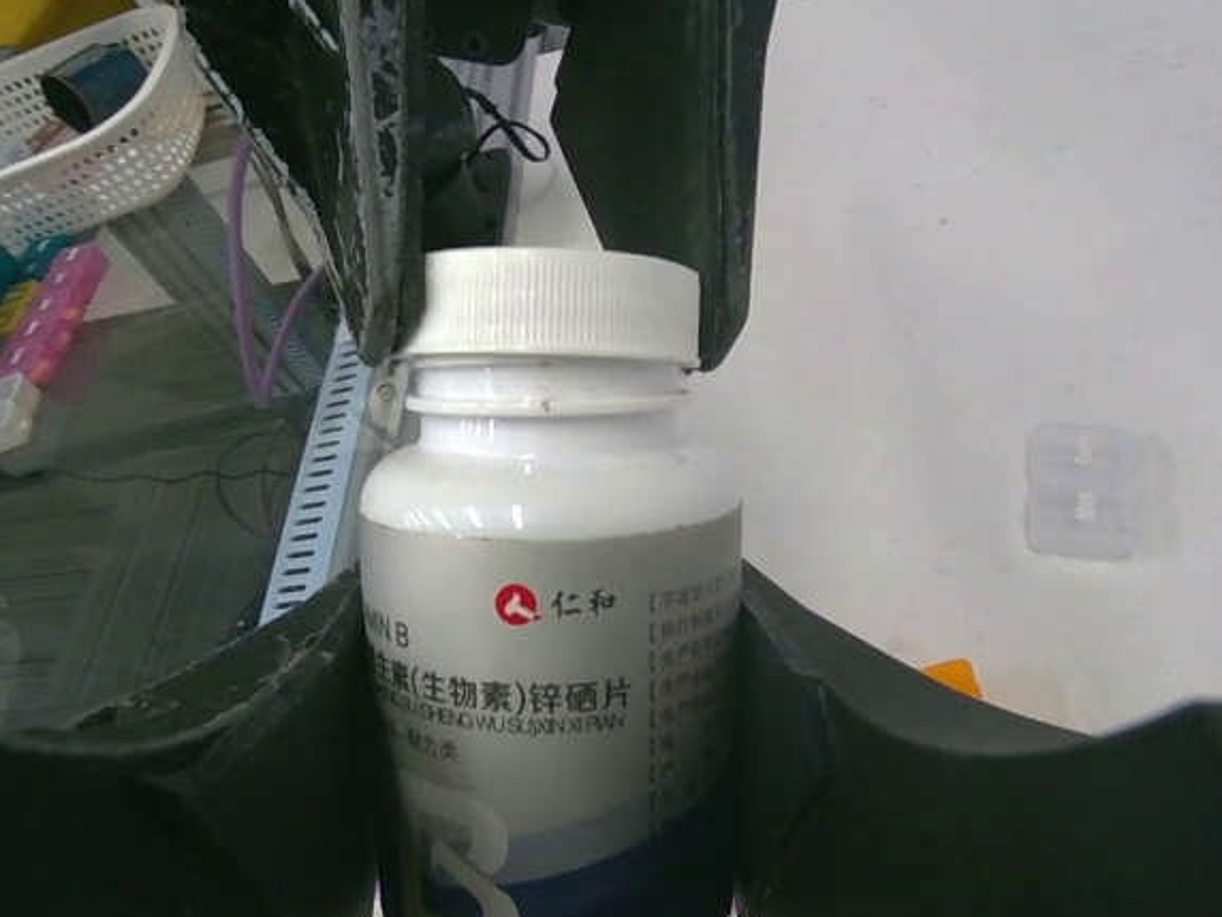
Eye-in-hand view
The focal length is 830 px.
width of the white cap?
1.2 centimetres

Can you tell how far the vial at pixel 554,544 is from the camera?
9.1 centimetres

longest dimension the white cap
3.4 centimetres

